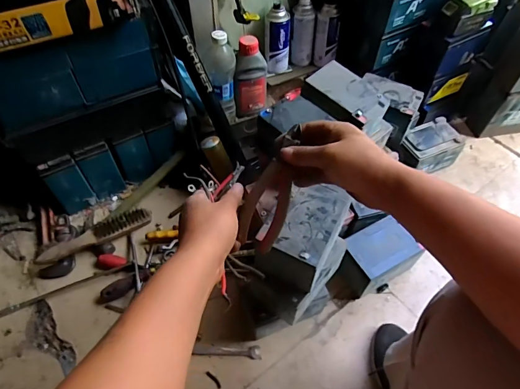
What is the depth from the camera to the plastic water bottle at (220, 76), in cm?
83.5
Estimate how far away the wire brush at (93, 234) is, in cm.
82.3
